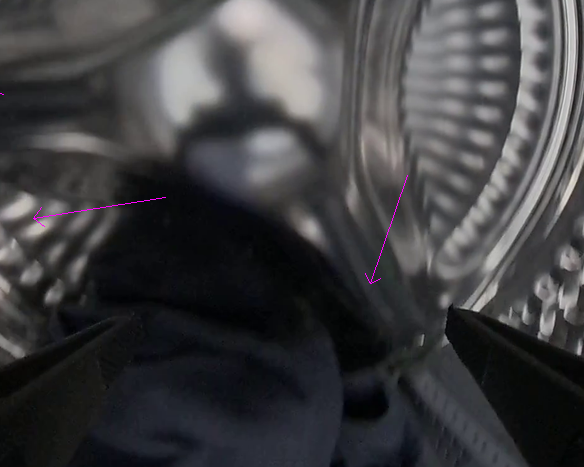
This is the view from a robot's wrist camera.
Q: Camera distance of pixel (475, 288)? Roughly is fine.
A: 24 cm
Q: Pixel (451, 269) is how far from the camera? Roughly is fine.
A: 23 cm
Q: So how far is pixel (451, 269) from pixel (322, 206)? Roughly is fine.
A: 13 cm
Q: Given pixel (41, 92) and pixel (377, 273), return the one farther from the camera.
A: pixel (377, 273)
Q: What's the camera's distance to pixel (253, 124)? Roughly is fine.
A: 14 cm
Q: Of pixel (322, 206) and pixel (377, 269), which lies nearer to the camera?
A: pixel (322, 206)
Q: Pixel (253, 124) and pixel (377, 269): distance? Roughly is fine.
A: 11 cm
